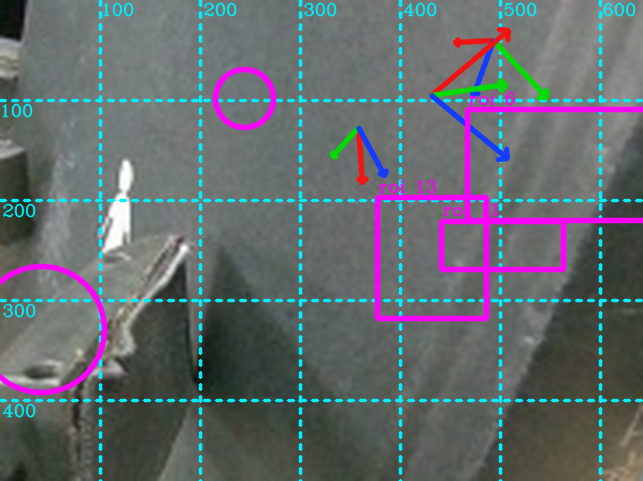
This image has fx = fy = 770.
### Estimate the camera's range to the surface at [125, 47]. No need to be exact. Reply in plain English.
Looking through the camera, the surface at [125, 47] is about 0.13 meters away.

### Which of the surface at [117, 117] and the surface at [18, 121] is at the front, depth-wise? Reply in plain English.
From the camera's viewpoint, the closer of the surface at [117, 117] and the surface at [18, 121] is the surface at [117, 117].

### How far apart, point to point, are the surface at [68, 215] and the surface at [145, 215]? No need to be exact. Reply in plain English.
Measured point to point, the surface at [68, 215] and the surface at [145, 215] are 0.03 meters apart.

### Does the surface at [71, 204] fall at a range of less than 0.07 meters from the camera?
no

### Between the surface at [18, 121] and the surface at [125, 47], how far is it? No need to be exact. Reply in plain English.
The vector from the surface at [125, 47] to the surface at [18, 121] has a length of 0.05 meters.

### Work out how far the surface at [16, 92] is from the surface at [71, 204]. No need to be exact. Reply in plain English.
The surface at [16, 92] and the surface at [71, 204] are 0.04 meters apart.

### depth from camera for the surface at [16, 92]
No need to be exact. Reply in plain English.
From where the picture was taken, the surface at [16, 92] is about 0.17 meters away.

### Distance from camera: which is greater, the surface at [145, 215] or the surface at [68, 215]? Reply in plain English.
Of the surface at [145, 215] and the surface at [68, 215], the one with the larger depth is the surface at [68, 215].

